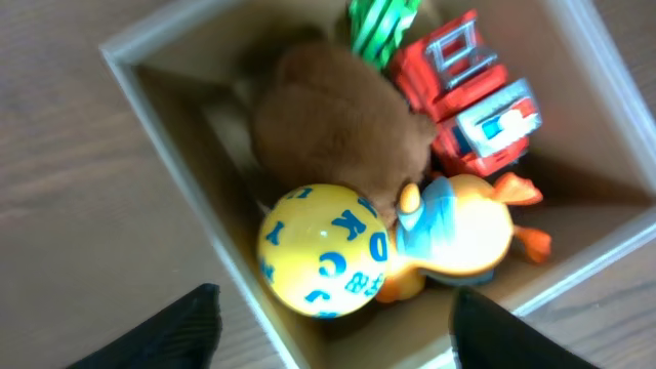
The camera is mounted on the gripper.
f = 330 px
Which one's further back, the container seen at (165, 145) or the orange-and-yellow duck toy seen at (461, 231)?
orange-and-yellow duck toy
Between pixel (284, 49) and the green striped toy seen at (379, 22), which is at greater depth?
pixel (284, 49)
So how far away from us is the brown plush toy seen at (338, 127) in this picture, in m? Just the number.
0.155
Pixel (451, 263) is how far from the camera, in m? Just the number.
0.166
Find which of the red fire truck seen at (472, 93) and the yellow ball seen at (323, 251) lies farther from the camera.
red fire truck
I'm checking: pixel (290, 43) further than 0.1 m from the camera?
yes
